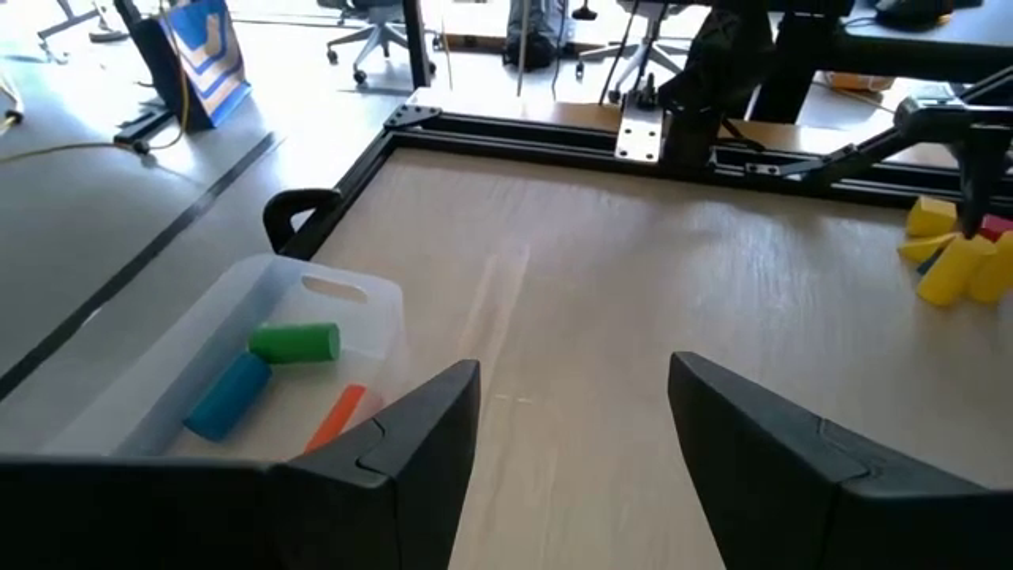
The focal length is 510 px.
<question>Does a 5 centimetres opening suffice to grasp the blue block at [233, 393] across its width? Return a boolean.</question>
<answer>true</answer>
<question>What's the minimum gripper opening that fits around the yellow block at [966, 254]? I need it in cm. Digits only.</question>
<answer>3.1</answer>
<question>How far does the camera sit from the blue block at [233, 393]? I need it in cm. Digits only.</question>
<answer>36.1</answer>
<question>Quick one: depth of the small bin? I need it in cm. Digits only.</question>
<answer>39.5</answer>
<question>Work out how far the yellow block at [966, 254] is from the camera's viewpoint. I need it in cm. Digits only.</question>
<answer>42.5</answer>
